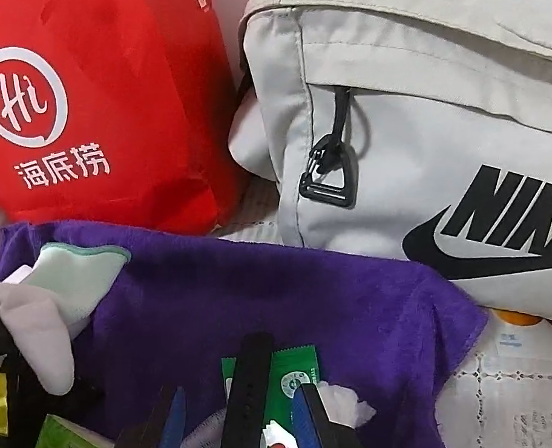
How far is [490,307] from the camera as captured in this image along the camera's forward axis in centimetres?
20.7

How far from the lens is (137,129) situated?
0.747 ft

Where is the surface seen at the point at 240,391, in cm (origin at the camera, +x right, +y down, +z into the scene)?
(-1.8, 8.9, 18.4)

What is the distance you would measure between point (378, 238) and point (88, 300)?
0.17m

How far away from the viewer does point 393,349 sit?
0.18 metres

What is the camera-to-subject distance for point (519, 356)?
18.8 centimetres

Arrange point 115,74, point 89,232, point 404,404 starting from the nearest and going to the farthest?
point 404,404
point 115,74
point 89,232

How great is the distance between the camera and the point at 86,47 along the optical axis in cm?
18.8

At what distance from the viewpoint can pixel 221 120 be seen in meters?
0.27

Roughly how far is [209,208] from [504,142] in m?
0.20

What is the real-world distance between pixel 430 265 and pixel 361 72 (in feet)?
0.36

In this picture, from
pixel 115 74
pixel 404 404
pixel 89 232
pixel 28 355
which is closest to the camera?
pixel 28 355

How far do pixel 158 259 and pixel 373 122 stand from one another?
0.17m

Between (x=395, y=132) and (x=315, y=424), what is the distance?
5.64 inches

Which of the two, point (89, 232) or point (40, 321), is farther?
point (89, 232)

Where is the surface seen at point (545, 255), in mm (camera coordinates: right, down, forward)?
(153, 9, 170)

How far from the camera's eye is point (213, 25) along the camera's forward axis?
0.862ft

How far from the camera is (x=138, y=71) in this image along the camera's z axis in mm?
201

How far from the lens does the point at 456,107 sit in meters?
0.17

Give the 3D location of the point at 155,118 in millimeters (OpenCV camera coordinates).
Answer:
(-74, -70, 223)

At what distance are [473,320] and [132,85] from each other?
23.6 cm

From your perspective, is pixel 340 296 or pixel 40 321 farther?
pixel 340 296

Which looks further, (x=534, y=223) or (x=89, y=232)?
(x=89, y=232)
